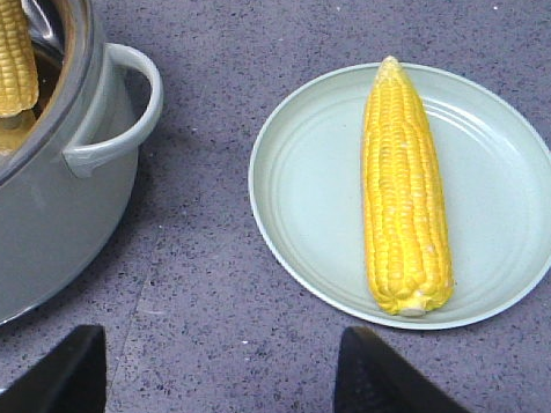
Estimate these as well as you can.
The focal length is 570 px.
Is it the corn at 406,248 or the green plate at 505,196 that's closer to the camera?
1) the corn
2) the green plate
1) the corn

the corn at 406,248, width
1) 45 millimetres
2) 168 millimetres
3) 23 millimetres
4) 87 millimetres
1) 45 millimetres

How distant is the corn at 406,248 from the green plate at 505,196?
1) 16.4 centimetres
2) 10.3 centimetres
2) 10.3 centimetres

